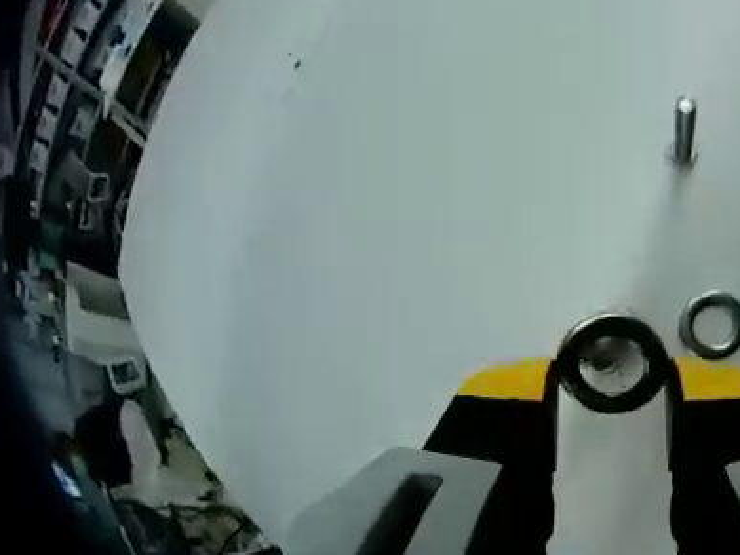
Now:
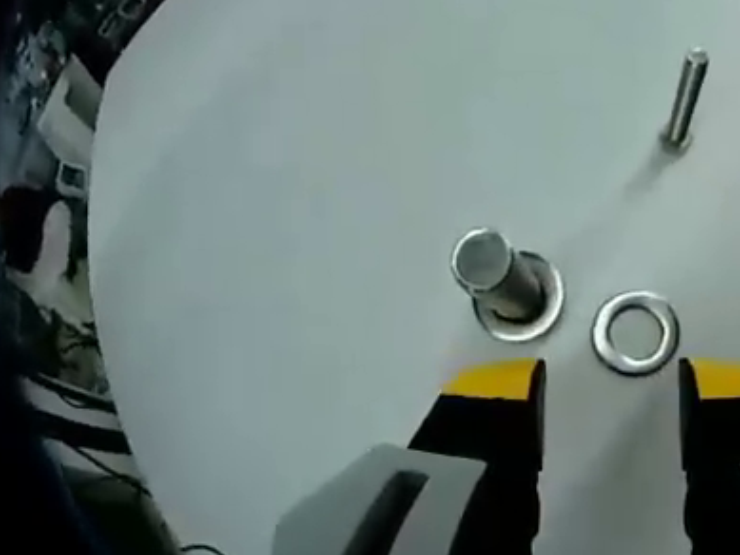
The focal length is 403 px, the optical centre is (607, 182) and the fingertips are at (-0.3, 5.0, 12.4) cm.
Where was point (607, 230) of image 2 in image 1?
[662, 255]
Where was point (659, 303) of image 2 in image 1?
[724, 296]
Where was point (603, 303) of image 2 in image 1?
[681, 310]
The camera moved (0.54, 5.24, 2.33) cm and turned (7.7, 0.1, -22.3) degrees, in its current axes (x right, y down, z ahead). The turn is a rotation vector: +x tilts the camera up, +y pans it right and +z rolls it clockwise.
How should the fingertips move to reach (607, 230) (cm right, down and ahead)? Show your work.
In image 1: (662, 255)
Lens distortion: small
With the camera's turn undone = (662, 255) rotated by (-7.7, -0.1, 22.3) degrees = (620, 327)
Disparity in y = 327 - 230 = 97 px
Pixels from centre = 327 - 182 = 145 px
Depth = (focal length * move down - pixels from centre * move ahead) / disparity = (403 * 5.24 - 145 * 2.33) / 97 = (2111.72 - 337.85) / 97 = 1773.87 / 97 = 18.3 cm
Right of the camera = (x - centre x) * depth / focal length = (607 - 607) * 18.3 / 403 = 0.0 cm
Down from the camera = (y - centre y) * depth / focal length = (230 - 182) * 18.3 / 403 = 2.2 cm
Offset = (right, down, depth) - fingertips = (0.0, 2.2, 18.3) - (-0.3, 5.0, 12.4) = (0.3, -2.8, 5.9) cm
Would the fingertips close on that exact spot? no
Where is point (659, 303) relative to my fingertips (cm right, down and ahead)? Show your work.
In image 1: (724, 296)
Lens distortion: too large to triangulate
Depth: about 16.7 cm
Right of the camera: about 2.2 cm
Down from the camera: about 5.2 cm
Offset = (right, down, depth) - fingertips = (2.2, 5.2, 16.7) - (-0.3, 5.0, 12.4) = (2.5, 0.2, 4.3) cm
Would the fingertips close on that exact spot? no
